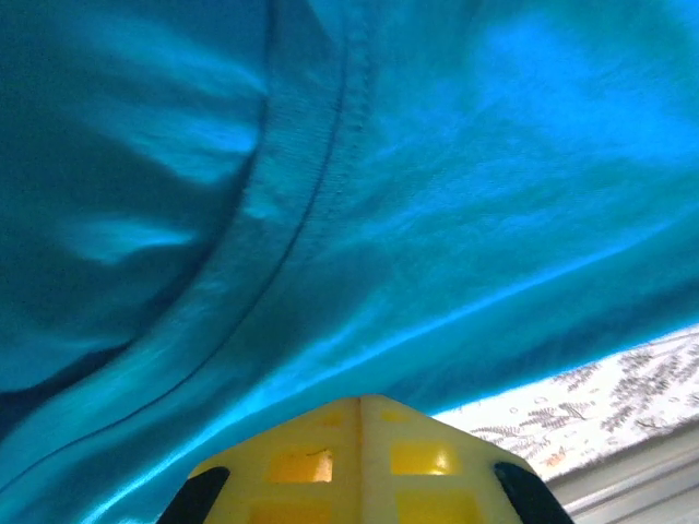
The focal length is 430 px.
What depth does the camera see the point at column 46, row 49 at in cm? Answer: Approx. 7.1 cm
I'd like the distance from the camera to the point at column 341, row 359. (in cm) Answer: Approx. 11.8 cm
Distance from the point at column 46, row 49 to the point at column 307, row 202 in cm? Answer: Approx. 5.3 cm
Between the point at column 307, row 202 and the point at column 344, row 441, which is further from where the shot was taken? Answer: The point at column 307, row 202
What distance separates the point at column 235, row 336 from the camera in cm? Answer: Approx. 10.7 cm
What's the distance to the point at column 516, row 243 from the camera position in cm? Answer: Approx. 11.5 cm
